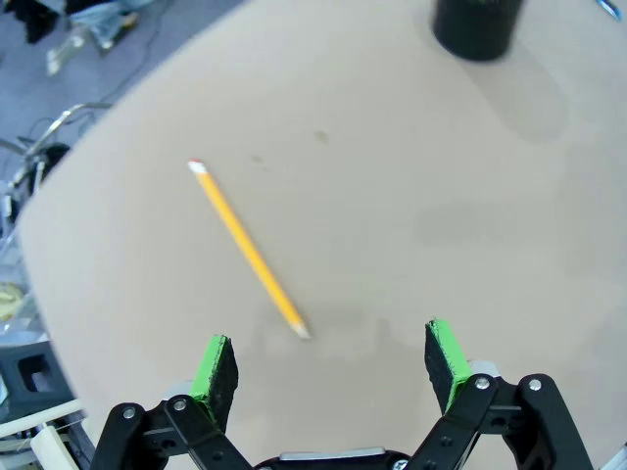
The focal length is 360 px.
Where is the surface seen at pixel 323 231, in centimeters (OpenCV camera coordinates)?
(0.8, -0.6, 27.6)

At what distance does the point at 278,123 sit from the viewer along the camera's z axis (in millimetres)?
296

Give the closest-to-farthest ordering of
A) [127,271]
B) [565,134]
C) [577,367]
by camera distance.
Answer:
[577,367], [565,134], [127,271]

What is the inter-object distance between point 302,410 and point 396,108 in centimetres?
25.9

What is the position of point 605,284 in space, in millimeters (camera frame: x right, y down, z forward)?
(247, 38, 224)

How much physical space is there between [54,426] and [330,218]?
201.1 cm

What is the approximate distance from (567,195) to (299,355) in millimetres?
258

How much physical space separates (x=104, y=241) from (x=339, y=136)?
25.1 centimetres

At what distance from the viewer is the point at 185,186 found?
306 millimetres

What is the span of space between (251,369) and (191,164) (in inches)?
7.32

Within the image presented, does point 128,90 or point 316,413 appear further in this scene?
point 128,90

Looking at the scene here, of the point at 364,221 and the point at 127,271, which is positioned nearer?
the point at 364,221

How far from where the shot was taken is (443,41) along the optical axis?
0.893 ft

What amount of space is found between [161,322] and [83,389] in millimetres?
141

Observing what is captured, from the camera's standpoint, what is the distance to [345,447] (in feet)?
0.819

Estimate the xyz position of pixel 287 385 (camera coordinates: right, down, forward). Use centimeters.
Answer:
(-2.0, 11.6, 26.6)

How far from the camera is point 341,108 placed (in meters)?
0.287

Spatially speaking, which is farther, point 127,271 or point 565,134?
point 127,271

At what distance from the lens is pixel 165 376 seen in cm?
28.6

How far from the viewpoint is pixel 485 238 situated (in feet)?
0.826

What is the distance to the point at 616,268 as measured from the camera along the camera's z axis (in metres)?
0.223

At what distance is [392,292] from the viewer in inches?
10.26

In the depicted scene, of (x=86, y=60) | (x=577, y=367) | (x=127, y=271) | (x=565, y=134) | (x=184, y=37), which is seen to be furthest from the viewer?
(x=86, y=60)
